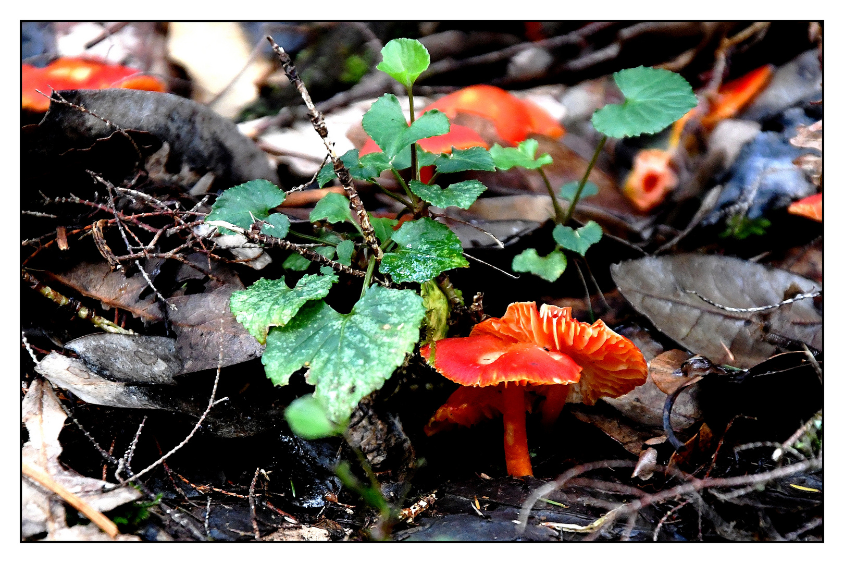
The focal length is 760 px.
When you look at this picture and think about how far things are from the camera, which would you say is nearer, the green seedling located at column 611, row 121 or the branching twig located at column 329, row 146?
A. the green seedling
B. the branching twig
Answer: B. the branching twig
